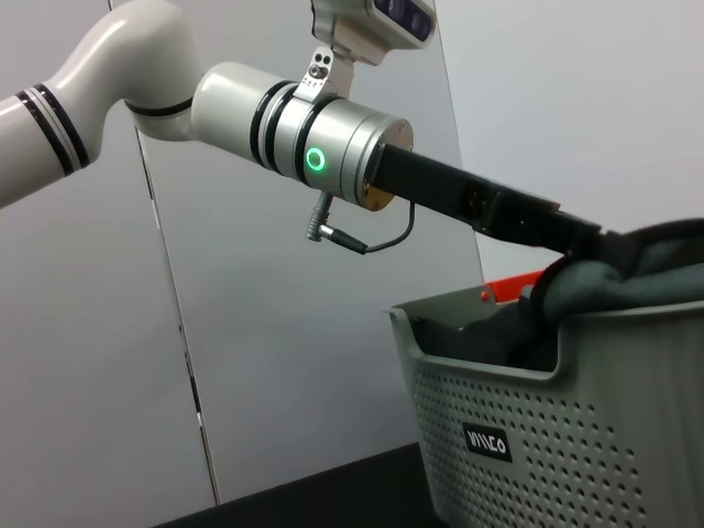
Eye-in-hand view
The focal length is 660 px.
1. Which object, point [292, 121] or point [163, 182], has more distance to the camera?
Farther: point [163, 182]
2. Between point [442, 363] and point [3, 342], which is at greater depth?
I think point [3, 342].
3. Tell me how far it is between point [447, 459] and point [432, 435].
That's roughly 1 in.
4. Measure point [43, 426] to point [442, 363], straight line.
It comes to 18 in.
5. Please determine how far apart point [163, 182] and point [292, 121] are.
roughly 15 in
